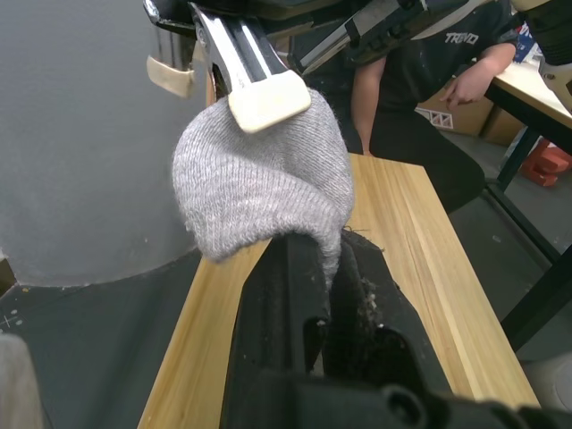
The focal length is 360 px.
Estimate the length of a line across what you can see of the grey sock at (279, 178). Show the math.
Physical size ≈ 4.6 cm
Edges: (173, 159), (352, 191)
Size in the image = √((352 − 173)² + (191 − 159)²) = 182 px
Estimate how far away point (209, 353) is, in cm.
27.6
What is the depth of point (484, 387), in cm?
26.2
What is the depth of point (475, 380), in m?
0.266
